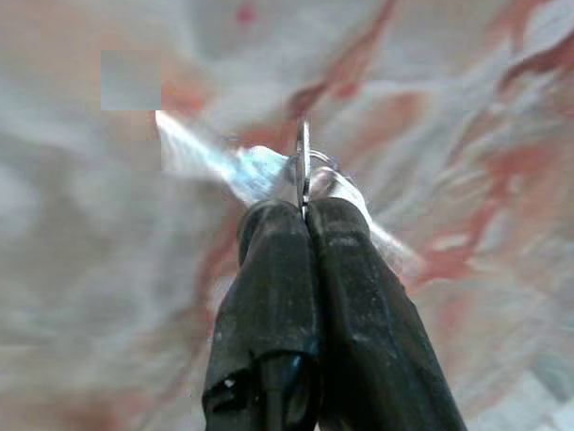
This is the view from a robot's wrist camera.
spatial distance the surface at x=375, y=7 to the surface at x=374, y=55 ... 16mm.
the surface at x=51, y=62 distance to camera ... 99mm.
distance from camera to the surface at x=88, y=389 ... 183mm.
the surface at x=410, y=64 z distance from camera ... 145mm.
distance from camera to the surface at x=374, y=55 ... 137mm.
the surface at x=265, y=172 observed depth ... 140mm.
